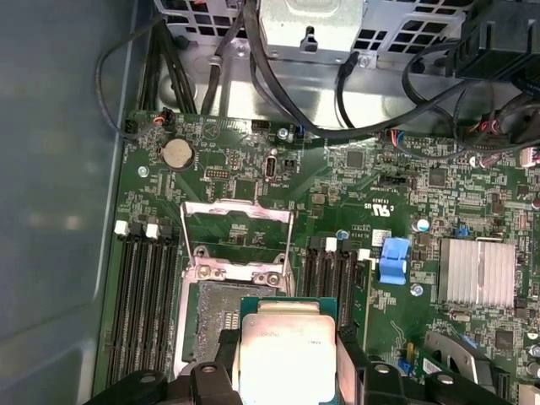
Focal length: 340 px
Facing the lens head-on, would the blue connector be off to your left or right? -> left
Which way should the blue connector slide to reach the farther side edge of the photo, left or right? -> left
